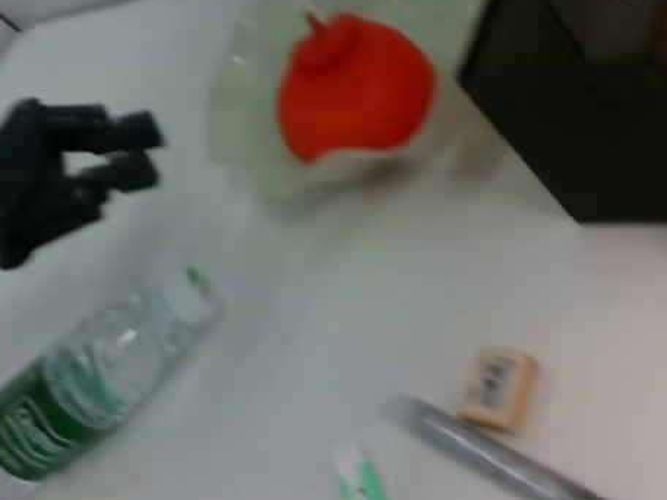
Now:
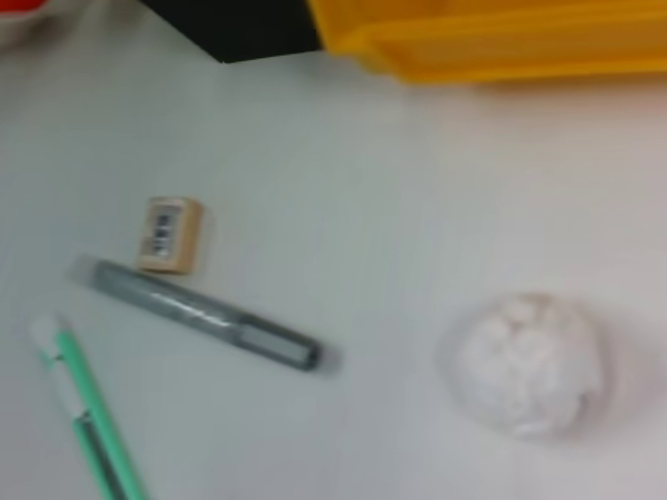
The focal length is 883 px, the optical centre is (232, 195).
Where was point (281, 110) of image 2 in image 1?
[646, 280]
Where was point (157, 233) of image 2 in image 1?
[486, 383]
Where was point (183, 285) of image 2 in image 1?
[509, 445]
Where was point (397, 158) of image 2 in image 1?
out of view
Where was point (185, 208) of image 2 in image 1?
[520, 363]
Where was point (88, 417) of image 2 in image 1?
out of view
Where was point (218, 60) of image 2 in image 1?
[576, 220]
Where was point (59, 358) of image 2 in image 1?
[360, 491]
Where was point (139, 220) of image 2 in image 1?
[466, 366]
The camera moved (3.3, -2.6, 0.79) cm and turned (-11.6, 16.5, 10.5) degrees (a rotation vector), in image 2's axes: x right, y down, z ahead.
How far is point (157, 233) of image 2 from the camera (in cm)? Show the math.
In image 1: (486, 383)
Lens distortion: small
Corrected for the turn = (486, 383) rotated by (11.6, -16.5, -10.5) degrees = (235, 174)
Disparity in x = 235 − 157 = 78 px
Pixels from centre = 235 − 232 = 3 px
Depth = (focal length × move right − pixels from centre × move ahead) ÷ disparity = (883 × 3.3 − 3 × 0.79) ÷ 78 = (2913.9 − 2.37) ÷ 78 = 2911.53 ÷ 78 = 37.3 cm
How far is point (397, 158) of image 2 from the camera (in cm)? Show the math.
In image 1: out of view, so can't triangulate
Estimated depth ≈ 34.2 cm
